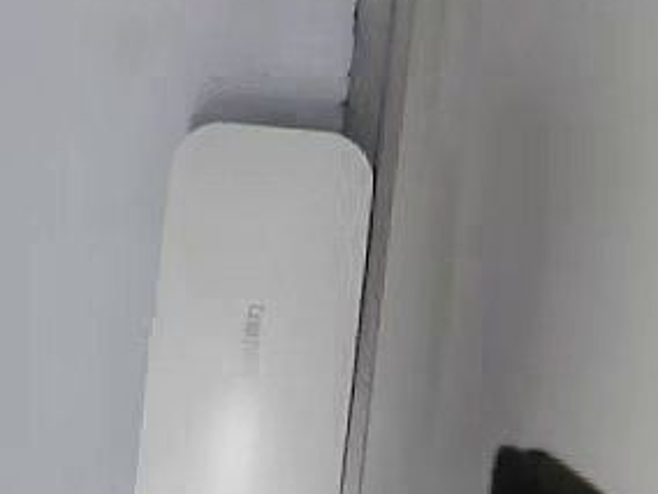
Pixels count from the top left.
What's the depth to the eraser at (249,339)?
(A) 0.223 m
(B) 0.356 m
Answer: (B) 0.356 m
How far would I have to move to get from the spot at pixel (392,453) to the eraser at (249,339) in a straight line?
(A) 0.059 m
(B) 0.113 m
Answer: (A) 0.059 m
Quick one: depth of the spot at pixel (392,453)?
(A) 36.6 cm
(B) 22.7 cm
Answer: (A) 36.6 cm
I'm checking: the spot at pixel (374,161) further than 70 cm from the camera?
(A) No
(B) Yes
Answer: (A) No
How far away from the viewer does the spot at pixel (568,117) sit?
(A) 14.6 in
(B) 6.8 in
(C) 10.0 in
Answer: (A) 14.6 in
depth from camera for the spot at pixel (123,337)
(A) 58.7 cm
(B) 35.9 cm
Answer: (B) 35.9 cm
